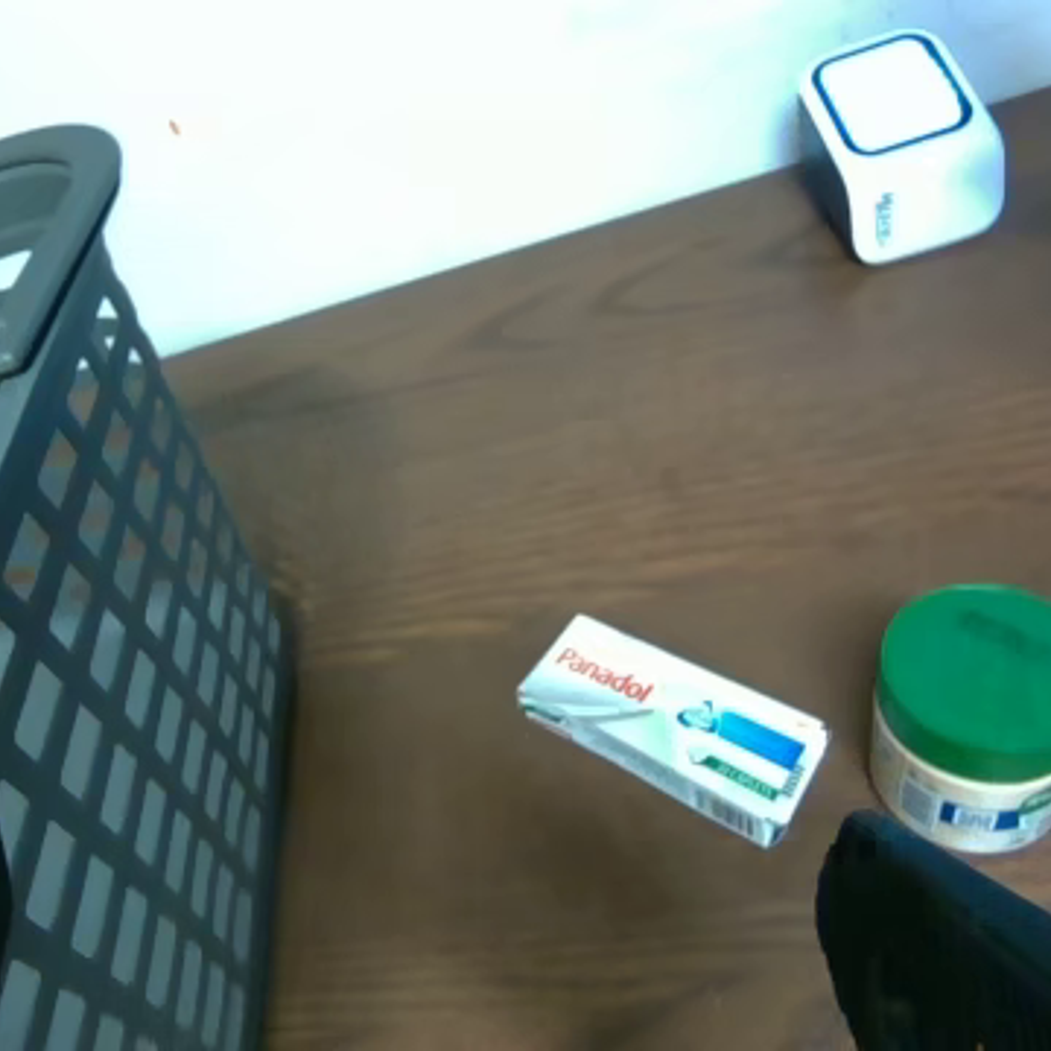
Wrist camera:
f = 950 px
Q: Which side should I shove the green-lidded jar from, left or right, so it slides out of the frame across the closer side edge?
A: left
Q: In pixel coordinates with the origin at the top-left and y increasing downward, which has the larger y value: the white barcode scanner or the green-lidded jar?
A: the green-lidded jar
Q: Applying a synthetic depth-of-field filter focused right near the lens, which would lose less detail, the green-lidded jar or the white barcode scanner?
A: the green-lidded jar
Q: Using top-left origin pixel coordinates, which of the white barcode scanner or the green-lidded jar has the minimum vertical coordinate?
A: the white barcode scanner
